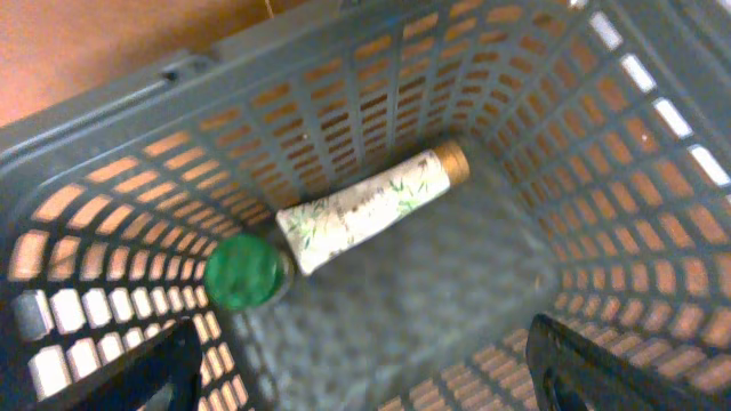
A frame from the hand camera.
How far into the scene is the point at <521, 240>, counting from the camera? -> Approximately 41.3 centimeters.
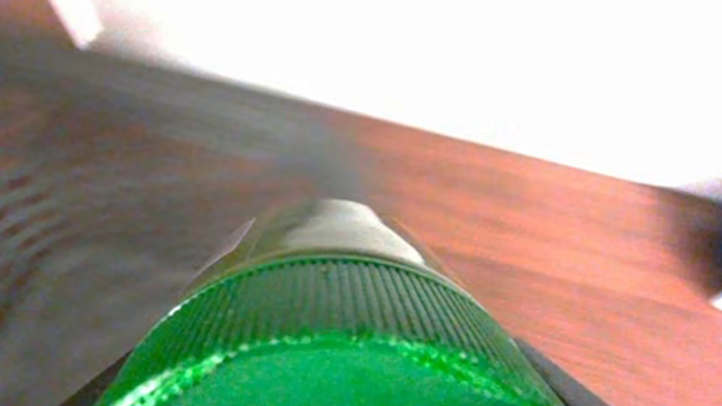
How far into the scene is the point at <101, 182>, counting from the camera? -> Approximately 49.2 centimeters.
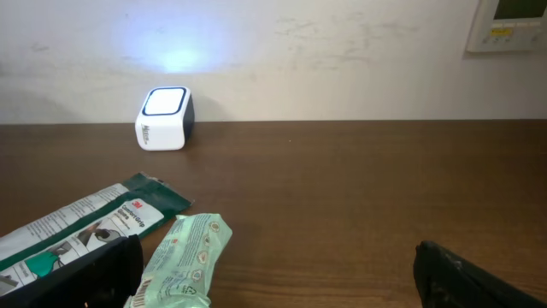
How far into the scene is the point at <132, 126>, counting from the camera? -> Approximately 64.2 centimeters.
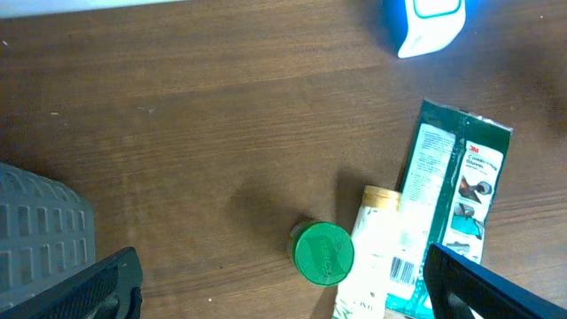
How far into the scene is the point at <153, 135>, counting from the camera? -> Approximately 39.6 centimeters.
